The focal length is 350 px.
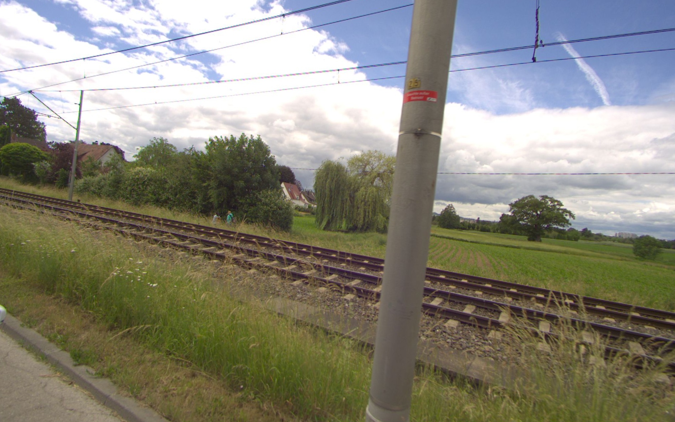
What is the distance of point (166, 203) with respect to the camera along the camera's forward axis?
3329cm

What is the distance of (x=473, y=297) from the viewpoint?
8108 mm

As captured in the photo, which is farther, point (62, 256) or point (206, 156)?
point (206, 156)

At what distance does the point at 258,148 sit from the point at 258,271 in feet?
69.6

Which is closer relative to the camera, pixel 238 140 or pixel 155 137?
pixel 238 140

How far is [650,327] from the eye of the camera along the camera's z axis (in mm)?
7033

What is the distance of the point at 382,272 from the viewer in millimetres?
10188

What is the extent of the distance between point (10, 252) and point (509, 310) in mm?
8667

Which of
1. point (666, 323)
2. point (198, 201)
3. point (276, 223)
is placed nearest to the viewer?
point (666, 323)

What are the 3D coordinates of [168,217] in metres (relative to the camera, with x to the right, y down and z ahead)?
(-10.69, 0.40, 22.30)

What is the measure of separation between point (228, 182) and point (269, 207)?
4228 millimetres

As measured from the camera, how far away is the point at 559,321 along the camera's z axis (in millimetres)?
6464

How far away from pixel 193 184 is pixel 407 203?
107ft

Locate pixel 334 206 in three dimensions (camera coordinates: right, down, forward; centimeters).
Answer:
(-52, -61, 5389)

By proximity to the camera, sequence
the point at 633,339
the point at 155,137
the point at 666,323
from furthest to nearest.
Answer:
the point at 155,137 → the point at 666,323 → the point at 633,339

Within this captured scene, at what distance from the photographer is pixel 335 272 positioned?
29.5ft

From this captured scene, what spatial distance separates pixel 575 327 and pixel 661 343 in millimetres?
1173

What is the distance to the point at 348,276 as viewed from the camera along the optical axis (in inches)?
348

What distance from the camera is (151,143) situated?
6426 centimetres

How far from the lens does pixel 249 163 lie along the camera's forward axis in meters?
27.0

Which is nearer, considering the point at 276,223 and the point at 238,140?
the point at 276,223

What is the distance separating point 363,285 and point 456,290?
2.31m

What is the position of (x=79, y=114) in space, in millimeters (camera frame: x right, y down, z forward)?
(-20637, -7481, 28509)
